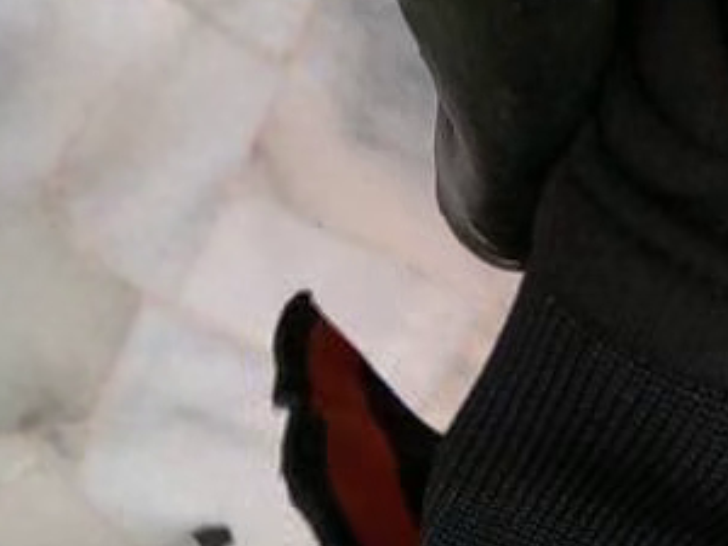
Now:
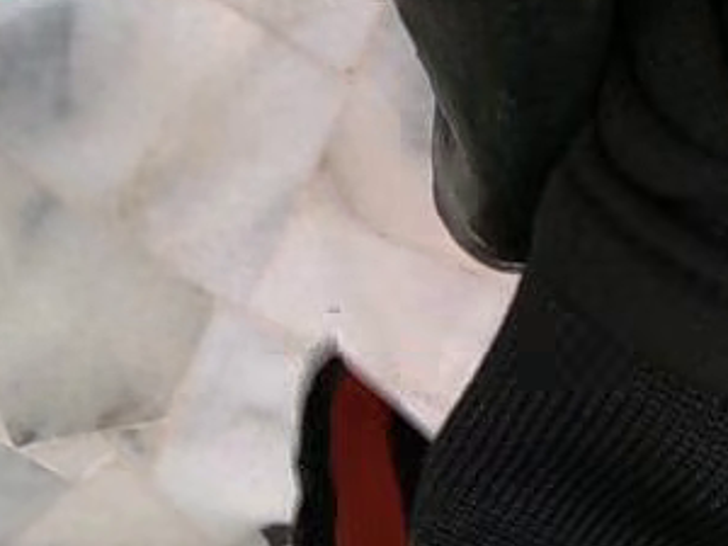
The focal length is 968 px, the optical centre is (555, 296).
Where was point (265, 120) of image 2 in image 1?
[195, 108]
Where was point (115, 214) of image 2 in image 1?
[35, 206]
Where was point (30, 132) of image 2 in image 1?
out of view
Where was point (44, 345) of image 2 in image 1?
out of view
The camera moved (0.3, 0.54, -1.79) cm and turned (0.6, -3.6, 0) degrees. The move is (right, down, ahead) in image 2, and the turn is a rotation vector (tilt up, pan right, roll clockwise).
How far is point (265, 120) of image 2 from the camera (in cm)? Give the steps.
In image 1: (195, 108)
Lens distortion: small
Corrected for the turn = (195, 108) rotated by (-0.6, 3.6, 0) degrees = (263, 122)
Parallax in x = 263 − 265 = -2 px, too small to triangulate
Depth ≈ 85.3 cm
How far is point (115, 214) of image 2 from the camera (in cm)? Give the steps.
In image 1: (35, 206)
Lens distortion: small
Corrected for the turn = (35, 206) rotated by (-0.6, 3.6, 0) degrees = (111, 219)
Parallax in y = 219 − 214 = 5 px, too small to triangulate
Depth ≈ 91.6 cm
